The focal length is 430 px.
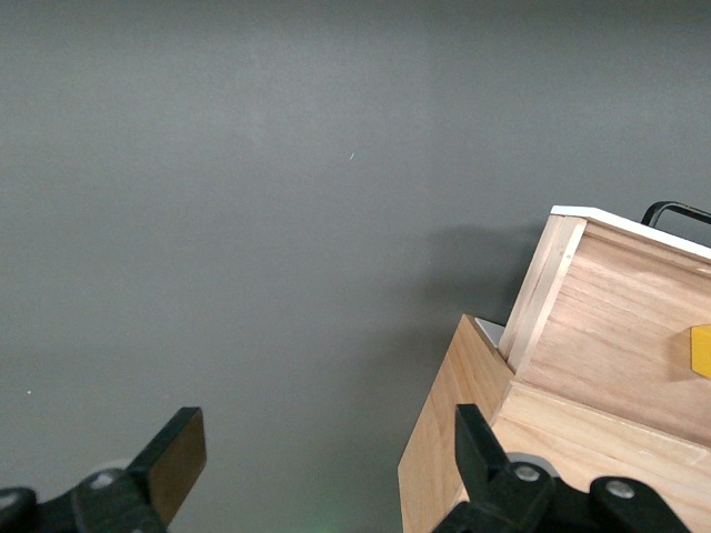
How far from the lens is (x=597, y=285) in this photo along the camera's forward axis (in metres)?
0.45

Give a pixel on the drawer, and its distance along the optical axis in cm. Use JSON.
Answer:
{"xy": [622, 332], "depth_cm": 45.5}

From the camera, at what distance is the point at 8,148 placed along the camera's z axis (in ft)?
1.81

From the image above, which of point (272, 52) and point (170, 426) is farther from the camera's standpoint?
point (272, 52)

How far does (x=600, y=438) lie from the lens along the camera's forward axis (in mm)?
387

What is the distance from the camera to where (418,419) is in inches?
24.52

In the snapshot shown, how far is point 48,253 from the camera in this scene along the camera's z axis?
58.5 centimetres

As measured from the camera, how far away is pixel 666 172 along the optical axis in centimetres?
53.4

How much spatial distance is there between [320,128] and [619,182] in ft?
1.25

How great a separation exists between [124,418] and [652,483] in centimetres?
67.1

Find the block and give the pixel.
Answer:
[701, 352]

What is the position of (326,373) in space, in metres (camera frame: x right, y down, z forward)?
(-0.047, 0.146, 0.613)

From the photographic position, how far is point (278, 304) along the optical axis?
1.939ft

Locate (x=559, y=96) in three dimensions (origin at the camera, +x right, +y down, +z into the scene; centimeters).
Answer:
(24.3, -21.2, 51.8)

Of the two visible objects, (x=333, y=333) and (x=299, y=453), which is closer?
(x=333, y=333)

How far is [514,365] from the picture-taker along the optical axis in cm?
41.2

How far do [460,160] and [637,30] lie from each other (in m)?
0.25

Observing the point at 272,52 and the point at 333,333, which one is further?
the point at 333,333

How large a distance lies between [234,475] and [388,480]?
236 mm
